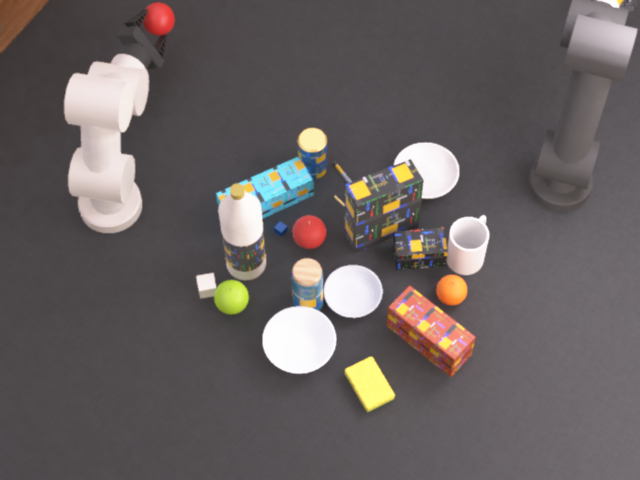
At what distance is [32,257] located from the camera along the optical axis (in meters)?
2.85

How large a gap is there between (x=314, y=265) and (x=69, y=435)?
2.034 feet

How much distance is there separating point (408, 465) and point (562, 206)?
0.70 metres

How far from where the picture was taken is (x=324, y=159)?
2888 millimetres

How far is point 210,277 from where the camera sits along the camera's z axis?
2.77 meters

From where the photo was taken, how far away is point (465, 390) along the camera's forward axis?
268.0 centimetres

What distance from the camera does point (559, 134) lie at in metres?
2.73

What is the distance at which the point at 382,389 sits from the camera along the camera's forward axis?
2655 mm

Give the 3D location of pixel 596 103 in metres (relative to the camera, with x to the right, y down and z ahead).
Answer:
(0.568, -0.281, 2.608)

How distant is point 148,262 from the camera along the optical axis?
283.6 centimetres

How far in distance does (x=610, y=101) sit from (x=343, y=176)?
67.6 cm

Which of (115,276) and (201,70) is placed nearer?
(115,276)

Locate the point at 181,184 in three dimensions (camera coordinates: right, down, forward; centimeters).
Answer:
(-32.1, -12.8, 293.6)

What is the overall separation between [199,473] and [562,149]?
40.78 inches

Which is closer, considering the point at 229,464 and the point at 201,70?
the point at 229,464

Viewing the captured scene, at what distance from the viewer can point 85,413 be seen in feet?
8.73

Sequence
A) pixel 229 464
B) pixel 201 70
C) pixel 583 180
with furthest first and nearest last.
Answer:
pixel 201 70
pixel 583 180
pixel 229 464

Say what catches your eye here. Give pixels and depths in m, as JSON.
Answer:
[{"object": "bottle", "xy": [242, 233], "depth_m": 2.630}]
